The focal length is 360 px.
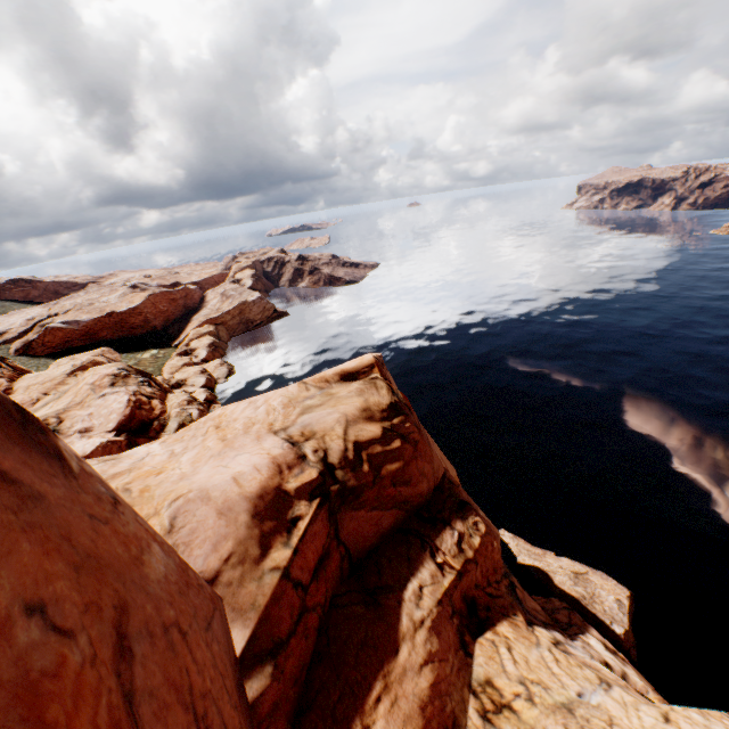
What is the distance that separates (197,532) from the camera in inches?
422

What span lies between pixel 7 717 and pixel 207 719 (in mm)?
2984

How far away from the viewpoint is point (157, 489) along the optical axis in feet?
38.9

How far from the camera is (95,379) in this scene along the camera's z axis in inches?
1977

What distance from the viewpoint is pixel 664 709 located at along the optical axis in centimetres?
1013

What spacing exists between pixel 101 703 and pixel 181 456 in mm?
13584

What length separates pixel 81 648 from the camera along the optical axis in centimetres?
258

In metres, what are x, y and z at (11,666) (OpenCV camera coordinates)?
(-2.05, 1.75, 2.12)

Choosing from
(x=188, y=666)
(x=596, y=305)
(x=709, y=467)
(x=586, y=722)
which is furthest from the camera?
(x=596, y=305)

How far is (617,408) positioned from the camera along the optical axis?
4353 centimetres

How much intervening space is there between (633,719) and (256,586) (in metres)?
10.9

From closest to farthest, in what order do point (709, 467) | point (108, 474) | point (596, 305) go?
point (108, 474), point (709, 467), point (596, 305)

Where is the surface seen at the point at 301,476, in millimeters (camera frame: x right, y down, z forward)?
(-2280, 4047, 13148)

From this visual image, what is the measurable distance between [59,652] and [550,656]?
1485cm

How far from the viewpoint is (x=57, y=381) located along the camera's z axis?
56312mm

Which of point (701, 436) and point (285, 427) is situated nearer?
point (285, 427)

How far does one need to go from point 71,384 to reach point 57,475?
6756 cm

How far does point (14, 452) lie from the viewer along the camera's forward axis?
335 centimetres

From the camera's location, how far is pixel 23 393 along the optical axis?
52.4 m

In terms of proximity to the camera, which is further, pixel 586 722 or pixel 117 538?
pixel 586 722

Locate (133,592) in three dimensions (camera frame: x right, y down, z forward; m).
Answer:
(-2.37, 2.35, 3.75)

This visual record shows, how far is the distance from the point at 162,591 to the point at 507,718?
38.3 ft

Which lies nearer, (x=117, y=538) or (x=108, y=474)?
(x=117, y=538)
